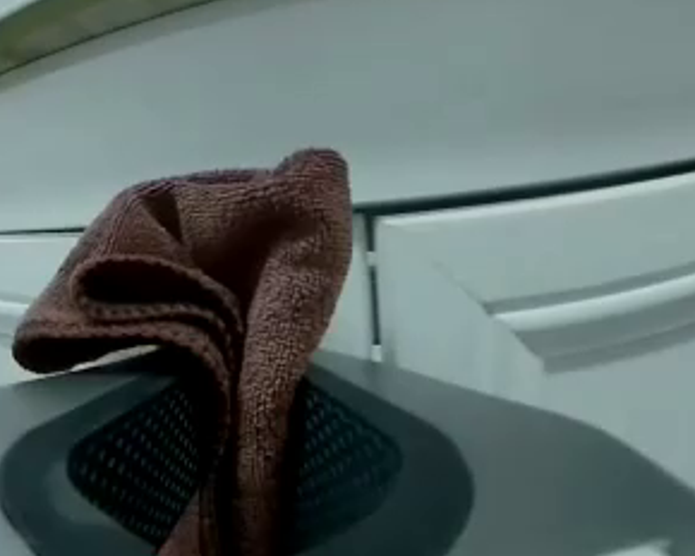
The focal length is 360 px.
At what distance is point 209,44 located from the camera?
0.374 ft

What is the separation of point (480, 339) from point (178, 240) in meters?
0.096

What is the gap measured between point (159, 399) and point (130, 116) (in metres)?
0.112

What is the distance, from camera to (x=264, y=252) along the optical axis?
90mm

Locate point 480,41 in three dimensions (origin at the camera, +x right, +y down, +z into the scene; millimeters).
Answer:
(51, -78, 110)

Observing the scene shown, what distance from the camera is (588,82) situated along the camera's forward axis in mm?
110

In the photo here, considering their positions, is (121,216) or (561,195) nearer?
(121,216)

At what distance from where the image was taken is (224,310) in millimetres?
91

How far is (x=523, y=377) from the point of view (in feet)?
0.397

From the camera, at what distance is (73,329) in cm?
7.6

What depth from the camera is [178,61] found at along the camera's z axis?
0.115 meters

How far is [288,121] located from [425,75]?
1.98 inches

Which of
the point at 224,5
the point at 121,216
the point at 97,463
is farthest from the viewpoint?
the point at 224,5

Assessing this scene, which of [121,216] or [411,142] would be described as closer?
[121,216]

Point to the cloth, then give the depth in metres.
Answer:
[207, 312], 0.088 metres

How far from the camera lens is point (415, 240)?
0.387ft

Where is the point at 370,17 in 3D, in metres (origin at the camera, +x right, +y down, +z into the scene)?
(0.013, -0.092, 0.111)

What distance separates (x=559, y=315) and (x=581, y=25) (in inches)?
4.01
